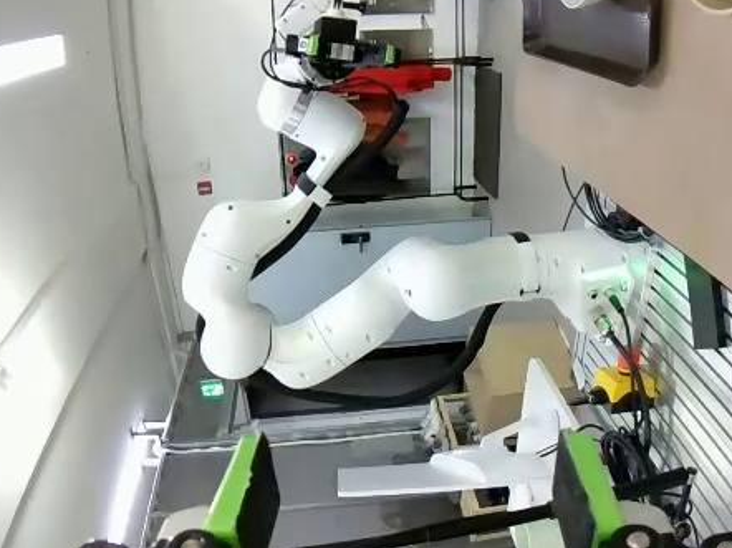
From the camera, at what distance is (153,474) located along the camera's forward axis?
11.882ft

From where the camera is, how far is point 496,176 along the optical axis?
13.792ft

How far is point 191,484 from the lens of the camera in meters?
3.61

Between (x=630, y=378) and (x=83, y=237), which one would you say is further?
(x=83, y=237)

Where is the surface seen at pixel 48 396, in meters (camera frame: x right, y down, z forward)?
(-1.555, 0.583, 2.619)

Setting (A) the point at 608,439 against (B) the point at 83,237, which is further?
(B) the point at 83,237

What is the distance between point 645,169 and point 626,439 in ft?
1.56

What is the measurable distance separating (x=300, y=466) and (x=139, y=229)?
1981mm

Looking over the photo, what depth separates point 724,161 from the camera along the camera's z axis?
476mm

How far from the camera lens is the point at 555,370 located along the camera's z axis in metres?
2.98

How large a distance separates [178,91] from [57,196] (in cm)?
149.4

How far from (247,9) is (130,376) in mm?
2573

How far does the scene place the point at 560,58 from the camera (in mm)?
777

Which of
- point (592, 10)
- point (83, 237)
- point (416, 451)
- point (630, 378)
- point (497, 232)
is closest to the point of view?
point (592, 10)

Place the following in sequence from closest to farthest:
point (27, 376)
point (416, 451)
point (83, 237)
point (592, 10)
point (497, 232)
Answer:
1. point (592, 10)
2. point (27, 376)
3. point (83, 237)
4. point (416, 451)
5. point (497, 232)

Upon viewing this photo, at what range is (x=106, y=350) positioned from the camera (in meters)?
3.36

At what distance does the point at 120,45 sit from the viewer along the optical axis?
3.66 meters

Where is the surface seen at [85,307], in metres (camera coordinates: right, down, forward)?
(-1.576, 0.177, 3.124)

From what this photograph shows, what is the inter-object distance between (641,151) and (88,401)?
316.1 centimetres

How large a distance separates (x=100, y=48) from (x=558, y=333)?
10.881 ft

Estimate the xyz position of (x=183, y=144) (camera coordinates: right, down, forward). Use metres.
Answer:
(-1.349, -0.947, 4.218)

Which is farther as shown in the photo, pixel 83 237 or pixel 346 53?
pixel 83 237

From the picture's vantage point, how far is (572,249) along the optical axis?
937 millimetres
